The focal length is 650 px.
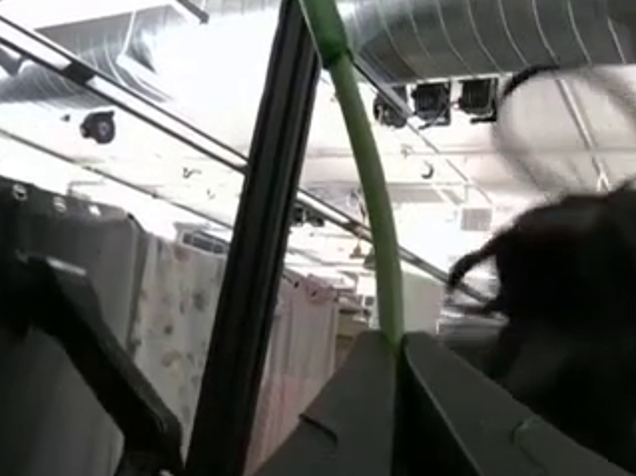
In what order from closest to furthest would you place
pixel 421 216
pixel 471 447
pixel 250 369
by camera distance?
pixel 471 447, pixel 250 369, pixel 421 216

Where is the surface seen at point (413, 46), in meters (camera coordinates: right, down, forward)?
(0.411, -0.821, 2.804)

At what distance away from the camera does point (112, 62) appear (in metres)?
3.502

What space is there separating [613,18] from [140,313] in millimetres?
2105

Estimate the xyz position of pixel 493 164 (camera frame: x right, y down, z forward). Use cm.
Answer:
(133.6, -56.1, 495.2)

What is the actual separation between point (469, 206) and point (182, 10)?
3406 mm

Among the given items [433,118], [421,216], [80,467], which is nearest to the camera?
[80,467]

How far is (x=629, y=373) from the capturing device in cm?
21.9

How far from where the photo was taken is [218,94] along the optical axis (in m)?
3.520

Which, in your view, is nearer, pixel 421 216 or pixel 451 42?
pixel 451 42

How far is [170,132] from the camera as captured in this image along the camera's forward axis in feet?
11.338

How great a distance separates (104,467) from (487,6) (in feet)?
7.645

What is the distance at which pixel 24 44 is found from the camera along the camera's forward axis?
2741 millimetres

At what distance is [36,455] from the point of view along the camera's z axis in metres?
2.333

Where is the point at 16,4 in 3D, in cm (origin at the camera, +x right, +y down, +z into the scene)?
(-142.2, -110.1, 307.7)

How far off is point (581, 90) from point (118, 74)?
2.611 meters

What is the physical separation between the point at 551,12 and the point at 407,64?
2.359ft

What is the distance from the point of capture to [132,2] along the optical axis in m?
2.798

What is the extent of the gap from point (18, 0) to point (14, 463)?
207.6 cm

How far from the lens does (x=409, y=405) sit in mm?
90

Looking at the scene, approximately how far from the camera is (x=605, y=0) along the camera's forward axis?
2.231 metres

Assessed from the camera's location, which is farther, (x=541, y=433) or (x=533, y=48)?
(x=533, y=48)

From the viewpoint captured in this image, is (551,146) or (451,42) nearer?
(451,42)
